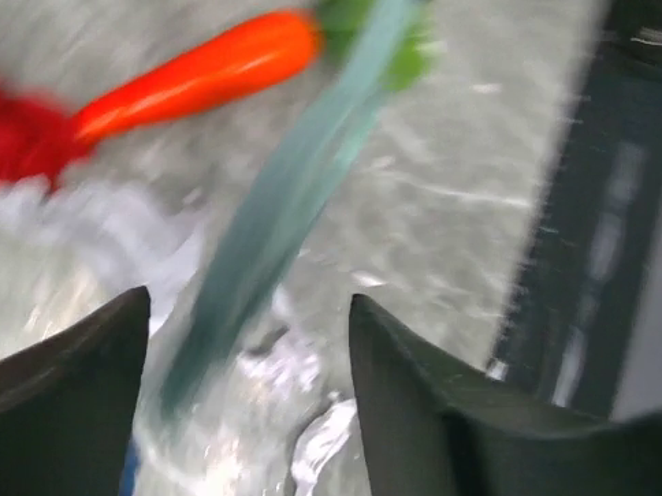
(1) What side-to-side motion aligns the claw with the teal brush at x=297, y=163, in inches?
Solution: 0.5 inches right
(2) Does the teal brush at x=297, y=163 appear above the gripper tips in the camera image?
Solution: Yes
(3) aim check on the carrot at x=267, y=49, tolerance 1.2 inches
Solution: No
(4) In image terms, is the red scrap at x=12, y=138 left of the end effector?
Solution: Yes
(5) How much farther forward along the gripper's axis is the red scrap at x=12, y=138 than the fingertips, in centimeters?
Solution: 15.5 centimeters
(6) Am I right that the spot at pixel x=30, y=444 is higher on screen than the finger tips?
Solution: No
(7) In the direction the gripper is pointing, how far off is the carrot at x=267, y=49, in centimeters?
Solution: 22.5 centimeters
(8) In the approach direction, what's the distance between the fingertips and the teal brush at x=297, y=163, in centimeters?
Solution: 1.3 centimeters
